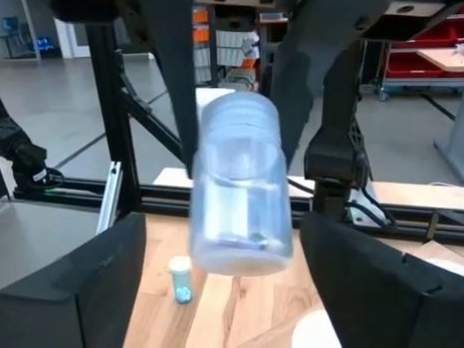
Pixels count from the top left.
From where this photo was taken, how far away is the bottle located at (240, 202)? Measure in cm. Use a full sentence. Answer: The distance from the camera to the bottle located at (240, 202) is 10 centimeters.
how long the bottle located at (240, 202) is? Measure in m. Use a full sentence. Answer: The real-world length of the bottle located at (240, 202) comes to approximately 0.07 meters.
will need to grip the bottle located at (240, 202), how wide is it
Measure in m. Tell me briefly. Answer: For the bottle located at (240, 202), the width is 0.03 meters.
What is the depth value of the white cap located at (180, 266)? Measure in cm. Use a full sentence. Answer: From where the picture was taken, the white cap located at (180, 266) is about 40 centimeters away.
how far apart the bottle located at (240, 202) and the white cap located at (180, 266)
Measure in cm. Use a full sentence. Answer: Going straight from the bottle located at (240, 202) to the white cap located at (180, 266) covers 32 centimeters.
